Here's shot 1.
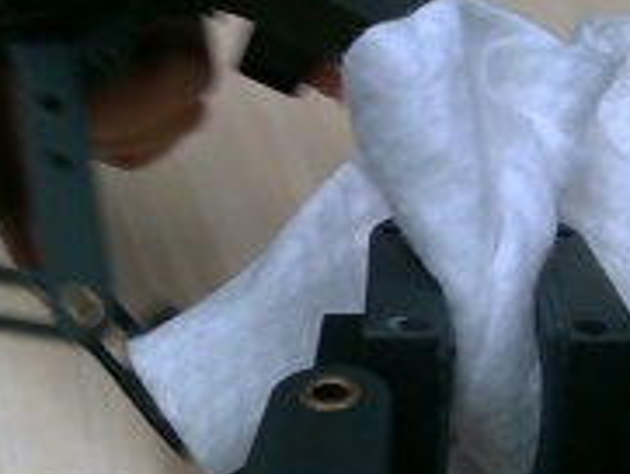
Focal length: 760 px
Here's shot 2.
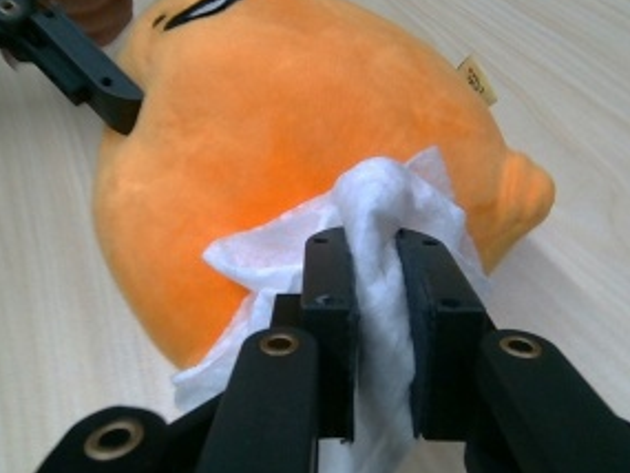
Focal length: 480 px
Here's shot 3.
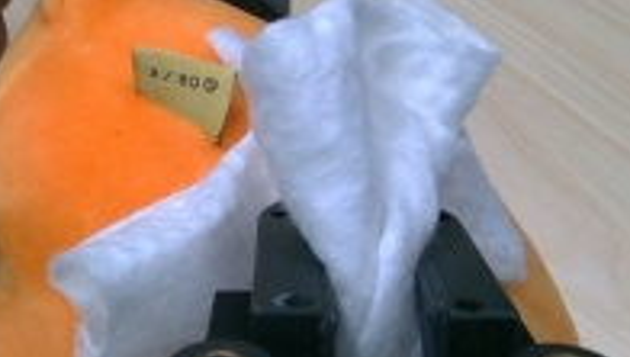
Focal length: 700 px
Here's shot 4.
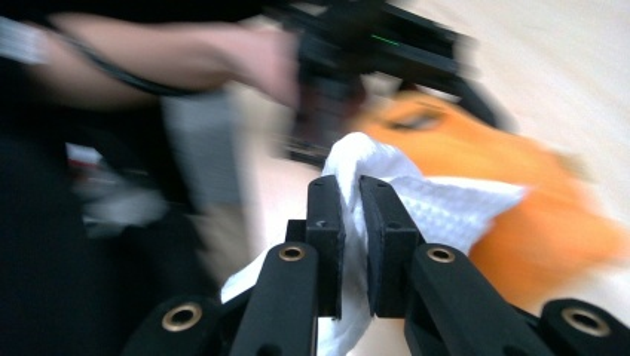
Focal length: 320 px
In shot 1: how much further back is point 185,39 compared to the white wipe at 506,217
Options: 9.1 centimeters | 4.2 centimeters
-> 9.1 centimeters
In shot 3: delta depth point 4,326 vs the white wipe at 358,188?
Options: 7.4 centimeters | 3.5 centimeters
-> 3.5 centimeters
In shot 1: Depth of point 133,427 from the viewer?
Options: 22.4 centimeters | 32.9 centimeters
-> 22.4 centimeters
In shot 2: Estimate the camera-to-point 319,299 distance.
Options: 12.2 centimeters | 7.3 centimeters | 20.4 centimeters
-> 7.3 centimeters
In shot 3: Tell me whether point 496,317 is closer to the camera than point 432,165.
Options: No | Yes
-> Yes
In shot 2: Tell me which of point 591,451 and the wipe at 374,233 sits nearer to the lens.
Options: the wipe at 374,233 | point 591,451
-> point 591,451
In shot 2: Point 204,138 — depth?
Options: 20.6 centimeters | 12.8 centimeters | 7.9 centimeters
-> 12.8 centimeters
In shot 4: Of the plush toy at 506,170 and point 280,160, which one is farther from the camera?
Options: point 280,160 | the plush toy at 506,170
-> point 280,160
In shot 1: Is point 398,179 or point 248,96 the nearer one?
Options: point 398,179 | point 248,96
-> point 398,179
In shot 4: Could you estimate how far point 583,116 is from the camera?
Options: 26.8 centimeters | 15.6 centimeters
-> 26.8 centimeters
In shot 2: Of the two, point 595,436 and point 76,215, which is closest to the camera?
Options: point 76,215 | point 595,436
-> point 595,436
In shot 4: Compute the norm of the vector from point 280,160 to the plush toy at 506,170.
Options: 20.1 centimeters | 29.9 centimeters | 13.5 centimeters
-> 20.1 centimeters
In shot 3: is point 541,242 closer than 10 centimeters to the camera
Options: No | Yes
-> No
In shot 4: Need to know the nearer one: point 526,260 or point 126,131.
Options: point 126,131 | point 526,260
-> point 526,260
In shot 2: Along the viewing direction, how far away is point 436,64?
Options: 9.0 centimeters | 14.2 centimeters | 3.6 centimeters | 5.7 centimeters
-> 14.2 centimeters
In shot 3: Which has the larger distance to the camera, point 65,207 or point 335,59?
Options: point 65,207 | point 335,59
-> point 65,207
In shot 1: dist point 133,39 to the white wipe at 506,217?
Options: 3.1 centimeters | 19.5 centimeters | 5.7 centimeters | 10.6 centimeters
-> 10.6 centimeters
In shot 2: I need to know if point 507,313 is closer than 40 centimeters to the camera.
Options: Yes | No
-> Yes
